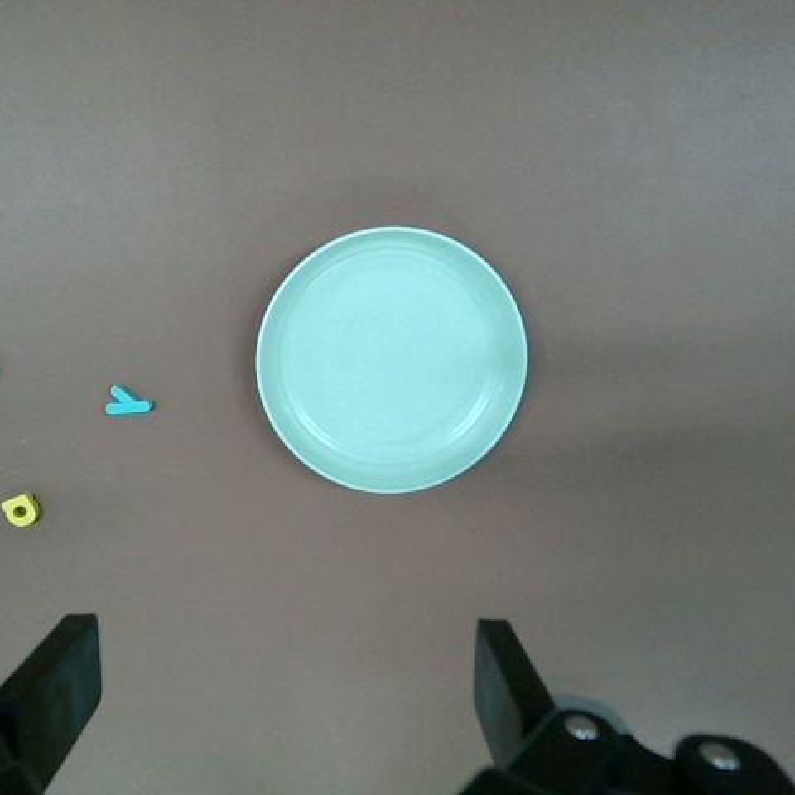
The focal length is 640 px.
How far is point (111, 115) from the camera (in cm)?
45.1
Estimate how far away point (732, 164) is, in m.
0.46
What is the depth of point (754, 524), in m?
0.53
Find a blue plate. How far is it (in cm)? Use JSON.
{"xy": [391, 340], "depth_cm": 48.5}
